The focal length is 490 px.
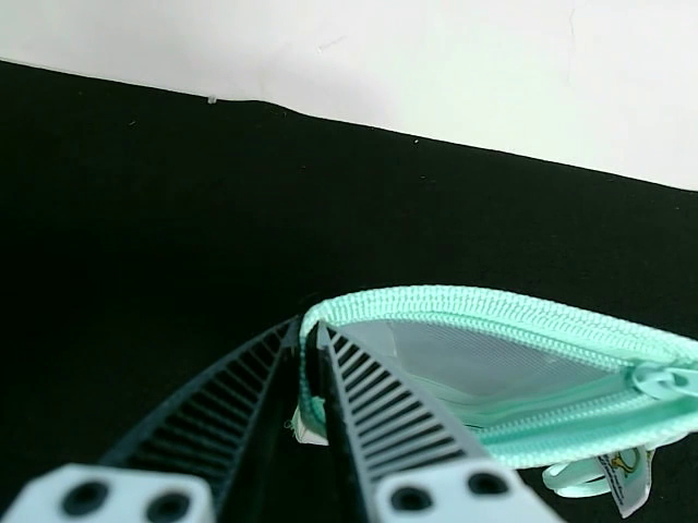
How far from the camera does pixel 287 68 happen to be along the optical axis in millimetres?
283

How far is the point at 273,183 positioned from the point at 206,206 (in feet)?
0.126

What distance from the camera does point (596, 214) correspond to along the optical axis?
30.9 centimetres

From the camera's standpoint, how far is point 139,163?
0.890 feet

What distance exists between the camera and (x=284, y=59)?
0.283 metres

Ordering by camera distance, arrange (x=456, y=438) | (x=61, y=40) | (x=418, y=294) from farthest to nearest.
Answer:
(x=61, y=40) → (x=418, y=294) → (x=456, y=438)

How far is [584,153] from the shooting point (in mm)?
312

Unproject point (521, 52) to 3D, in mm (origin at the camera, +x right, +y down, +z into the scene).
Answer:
(106, -127, 303)

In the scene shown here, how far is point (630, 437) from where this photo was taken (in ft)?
0.474

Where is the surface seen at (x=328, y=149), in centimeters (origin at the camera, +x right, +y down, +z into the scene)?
(-1.2, -6.5, 29.1)

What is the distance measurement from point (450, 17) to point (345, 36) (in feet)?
0.216

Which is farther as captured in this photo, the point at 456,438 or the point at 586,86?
the point at 586,86

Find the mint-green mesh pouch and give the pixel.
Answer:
(491,360)

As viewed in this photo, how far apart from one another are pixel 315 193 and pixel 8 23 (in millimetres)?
190

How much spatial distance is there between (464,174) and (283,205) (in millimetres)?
113

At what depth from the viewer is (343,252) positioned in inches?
10.88

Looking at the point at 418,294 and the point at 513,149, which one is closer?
the point at 418,294

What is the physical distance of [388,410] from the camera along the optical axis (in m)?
0.098
